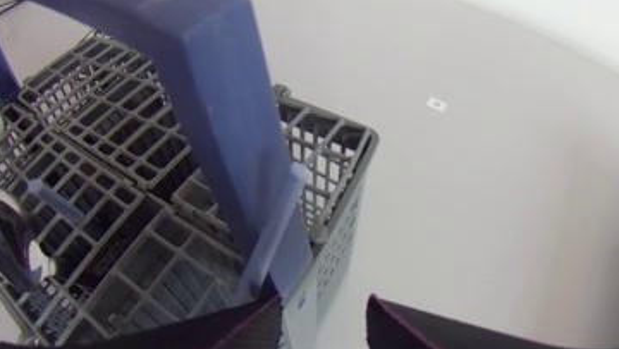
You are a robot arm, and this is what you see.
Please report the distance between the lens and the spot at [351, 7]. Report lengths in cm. Close to 49.2 centimeters.
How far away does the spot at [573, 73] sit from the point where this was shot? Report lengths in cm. Roughly 41.4 centimeters from the viewpoint.
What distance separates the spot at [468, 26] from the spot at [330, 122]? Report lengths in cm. roughly 40.5 centimeters
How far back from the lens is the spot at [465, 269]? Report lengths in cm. Looks like 24.8 centimeters.
